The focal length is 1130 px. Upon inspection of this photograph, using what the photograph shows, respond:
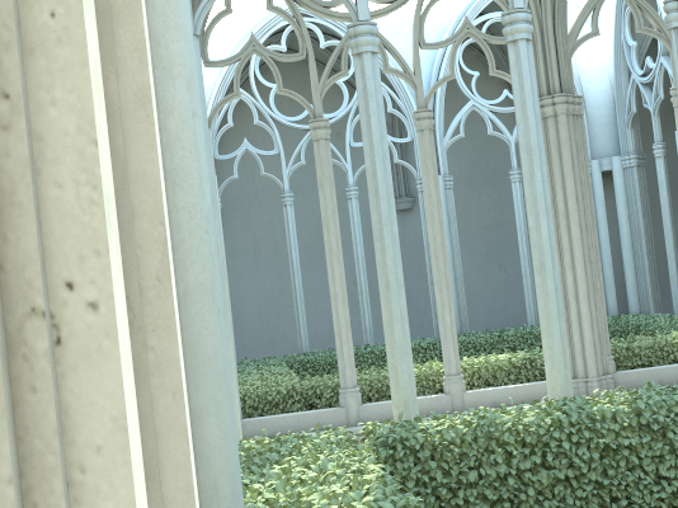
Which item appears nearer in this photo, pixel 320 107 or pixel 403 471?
pixel 403 471

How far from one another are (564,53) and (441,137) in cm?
846

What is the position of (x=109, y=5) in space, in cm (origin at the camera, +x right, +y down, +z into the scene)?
(-17, -19, 85)

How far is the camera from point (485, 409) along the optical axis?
8.53 m

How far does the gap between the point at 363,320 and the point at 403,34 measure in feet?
20.2

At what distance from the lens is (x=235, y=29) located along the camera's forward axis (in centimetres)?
2398

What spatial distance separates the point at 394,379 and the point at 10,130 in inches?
339

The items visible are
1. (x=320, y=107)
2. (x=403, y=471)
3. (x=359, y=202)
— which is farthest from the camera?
(x=359, y=202)

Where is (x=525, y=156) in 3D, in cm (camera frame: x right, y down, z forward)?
(152, -79, 914)

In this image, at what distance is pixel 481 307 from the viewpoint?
87.1ft

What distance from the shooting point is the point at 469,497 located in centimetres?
784

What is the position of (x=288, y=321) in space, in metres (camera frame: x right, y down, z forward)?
(-1.15, 1.57, 26.12)

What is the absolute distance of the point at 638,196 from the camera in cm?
2187

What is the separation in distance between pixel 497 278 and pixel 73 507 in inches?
1042

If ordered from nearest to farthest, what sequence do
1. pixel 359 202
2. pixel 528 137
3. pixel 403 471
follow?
1. pixel 403 471
2. pixel 528 137
3. pixel 359 202

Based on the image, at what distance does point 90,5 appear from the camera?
478mm

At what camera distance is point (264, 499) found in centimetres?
583

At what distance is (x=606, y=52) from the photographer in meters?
23.4

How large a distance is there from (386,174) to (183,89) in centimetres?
490

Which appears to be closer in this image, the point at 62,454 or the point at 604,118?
the point at 62,454

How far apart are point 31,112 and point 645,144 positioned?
91.4ft

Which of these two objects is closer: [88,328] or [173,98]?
[88,328]

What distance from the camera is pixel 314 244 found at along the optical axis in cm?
2626
